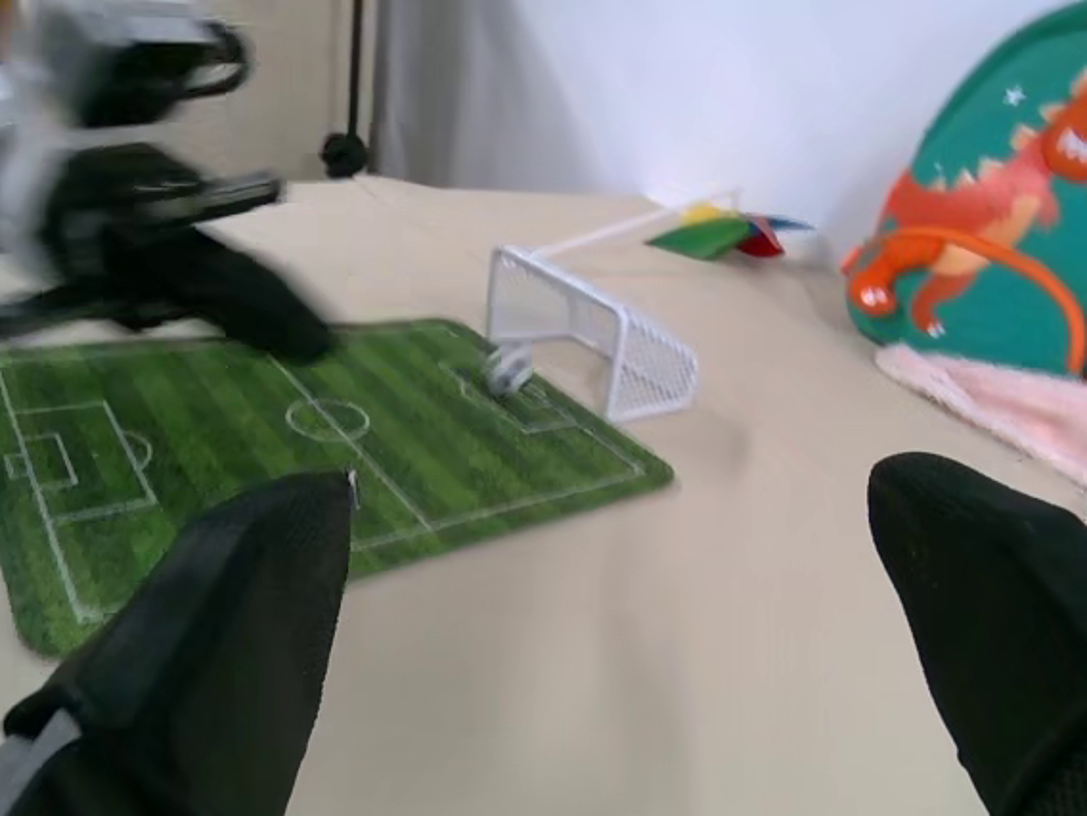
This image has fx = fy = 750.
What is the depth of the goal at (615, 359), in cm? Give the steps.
Physical size: about 12.9 cm
Edge pixels: (490, 275), (685, 407)
Size in the image = sqrt((685 - 490)^2 + (407 - 275)^2) = 235 px
Depth = focal length * physical size / size in the image = 750 * 12.9 / 235 = 41.2 cm
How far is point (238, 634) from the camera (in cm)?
6.6
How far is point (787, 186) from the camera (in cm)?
77.9
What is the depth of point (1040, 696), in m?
0.066
